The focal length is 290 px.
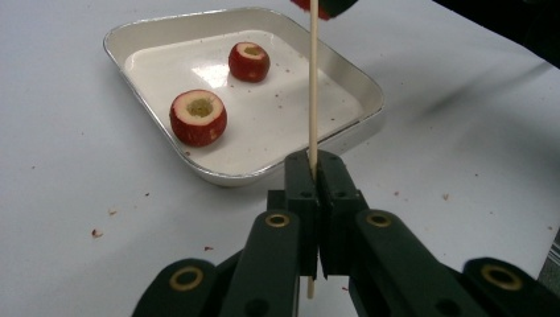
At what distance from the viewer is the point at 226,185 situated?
14.1 centimetres

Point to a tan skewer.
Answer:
[313,86]

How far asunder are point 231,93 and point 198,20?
0.077m

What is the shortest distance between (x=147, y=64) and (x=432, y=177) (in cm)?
20.6

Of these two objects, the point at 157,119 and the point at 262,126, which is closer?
the point at 157,119

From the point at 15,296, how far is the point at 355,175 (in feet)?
0.531

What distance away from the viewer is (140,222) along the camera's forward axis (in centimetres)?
12.8

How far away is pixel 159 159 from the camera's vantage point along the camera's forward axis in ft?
0.497

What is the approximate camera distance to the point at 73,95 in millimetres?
168

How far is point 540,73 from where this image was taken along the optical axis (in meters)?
0.338

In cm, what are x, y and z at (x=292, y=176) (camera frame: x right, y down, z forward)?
(0.4, 0.5, 8.5)

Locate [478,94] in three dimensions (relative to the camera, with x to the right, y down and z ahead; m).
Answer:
(0.191, -0.062, 0.274)

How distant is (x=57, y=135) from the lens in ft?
0.485

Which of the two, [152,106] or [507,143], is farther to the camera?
[507,143]

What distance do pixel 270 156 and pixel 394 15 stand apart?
0.313 metres

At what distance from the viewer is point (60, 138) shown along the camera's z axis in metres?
0.147

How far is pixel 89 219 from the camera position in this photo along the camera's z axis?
0.124 meters

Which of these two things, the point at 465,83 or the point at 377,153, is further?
the point at 465,83
